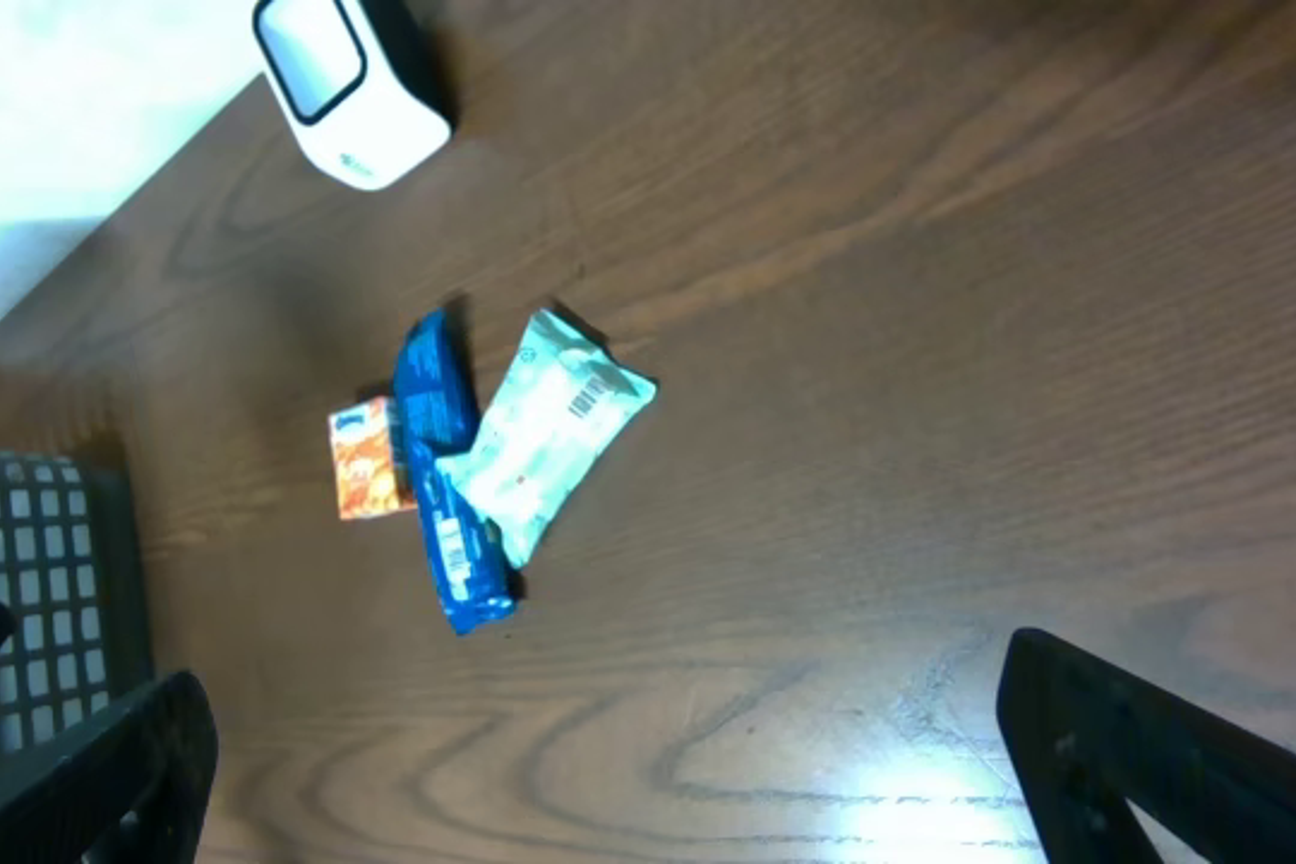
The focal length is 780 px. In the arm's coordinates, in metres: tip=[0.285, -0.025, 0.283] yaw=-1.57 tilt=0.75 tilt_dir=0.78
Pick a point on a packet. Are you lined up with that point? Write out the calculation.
Packet: pixel (572, 397)
Spot straight below the gripper: (953, 556)
Error right in the image ≈ -0.181 m
Error up in the image ≈ 0.077 m
Image right, in the arm's axes = (cos(yaw), sin(yaw)) = (cos(-1.57), sin(-1.57)) = (0.001, -1.000)
Image up, in the arm's axes = (-sin(yaw), cos(yaw)) = (1.000, 0.001)
Move = error right × image right + error up × image up = -0.181 × (0.001, -1.000) + 0.077 × (1.000, 0.001) = (0.077, 0.181) m
New position = tip + move = (0.285, -0.025) + (0.077, 0.181) = (0.362, 0.156) m
Length of the move = √(0.077² + 0.181²) = 0.197 m
Lined up (within 0.02 m)? 0.197 ≥ 0.02, so no
